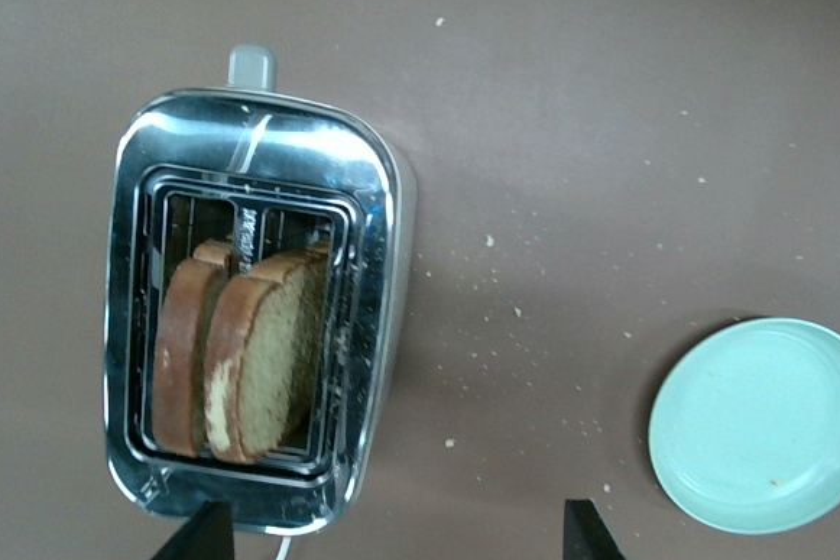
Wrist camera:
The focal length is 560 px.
[request] The gripper should point straight at the slice at column 265, row 329. How far must it move in each in-plane direction?
[reply] 73 mm to the left, 38 mm up
[request] From the jaws, how far left or right is the toaster at column 252, row 167?
[reply] 83 mm to the left
[request] With 50 mm more along my pointing direction, would I still be short of the slice at column 265, row 329? (yes/no)
[reply] Yes
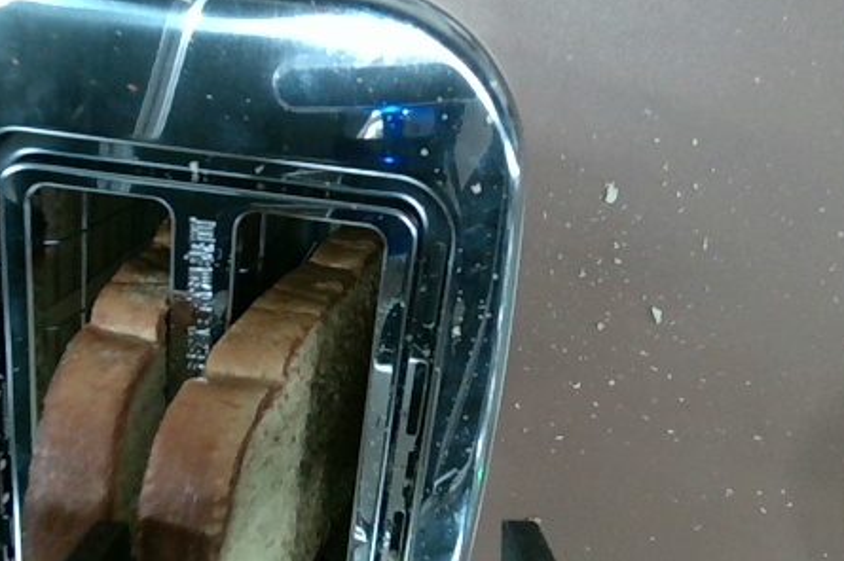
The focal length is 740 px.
[request] The gripper should point straight at the toaster at column 198, row 90. How far must it move in each in-plane direction?
[reply] 27 mm to the left, 102 mm up
[request] From the jaws, how far left or right is the slice at column 256, row 444?
[reply] 13 mm to the left
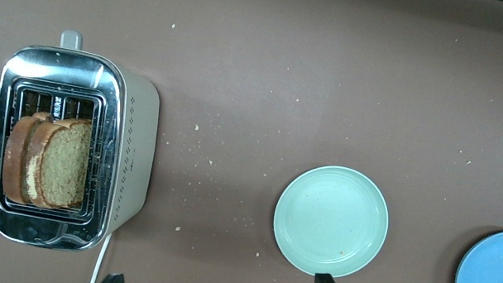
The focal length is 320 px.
[request] The gripper should point straight at the slice at column 59, row 146. How far must it move in each in-plane direction?
[reply] 195 mm to the left, 59 mm up
[request] From the jaws, how far left or right is the toaster at column 64, row 81?
[reply] 199 mm to the left
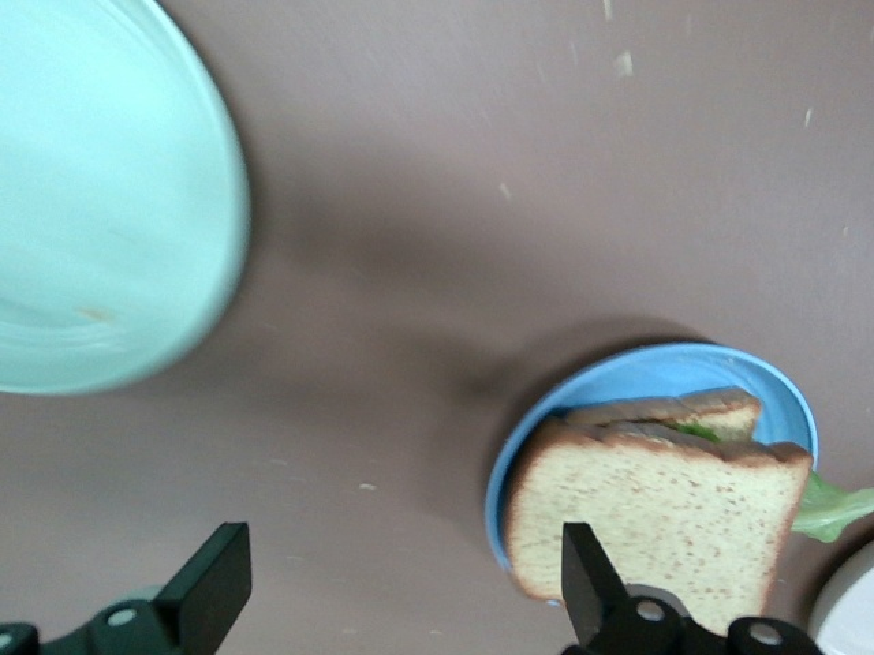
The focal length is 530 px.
[request] The gripper should point straight at the blue plate at column 672, row 369. How far must it move in each in-plane direction?
[reply] 134 mm to the right, 33 mm up
[request] From the jaws, how far left or right is the bread slice at column 690, row 515?
[reply] 140 mm to the right
